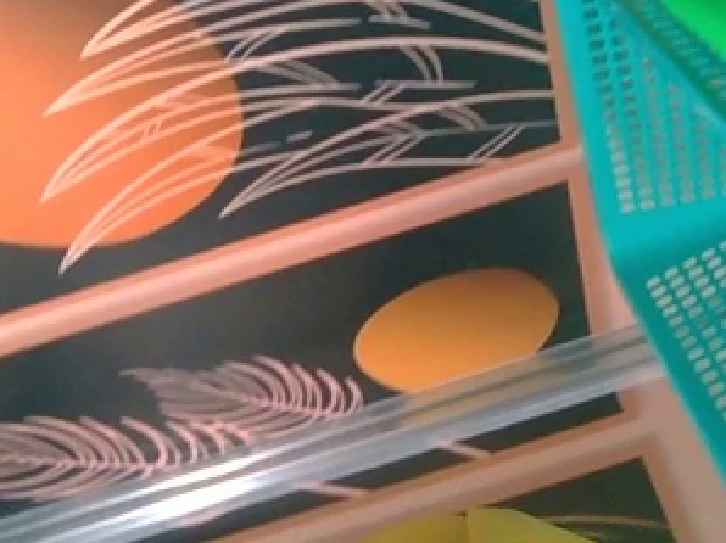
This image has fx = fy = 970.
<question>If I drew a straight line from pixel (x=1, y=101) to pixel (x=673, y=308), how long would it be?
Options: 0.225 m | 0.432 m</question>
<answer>0.432 m</answer>
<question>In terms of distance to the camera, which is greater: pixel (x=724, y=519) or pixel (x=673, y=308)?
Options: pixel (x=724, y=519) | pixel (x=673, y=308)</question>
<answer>pixel (x=724, y=519)</answer>
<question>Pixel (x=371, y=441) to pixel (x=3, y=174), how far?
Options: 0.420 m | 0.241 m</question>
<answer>0.420 m</answer>
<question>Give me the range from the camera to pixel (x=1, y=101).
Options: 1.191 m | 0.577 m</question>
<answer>0.577 m</answer>
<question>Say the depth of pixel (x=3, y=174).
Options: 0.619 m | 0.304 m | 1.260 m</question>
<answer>0.619 m</answer>
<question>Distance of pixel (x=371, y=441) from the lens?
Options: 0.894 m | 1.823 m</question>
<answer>0.894 m</answer>
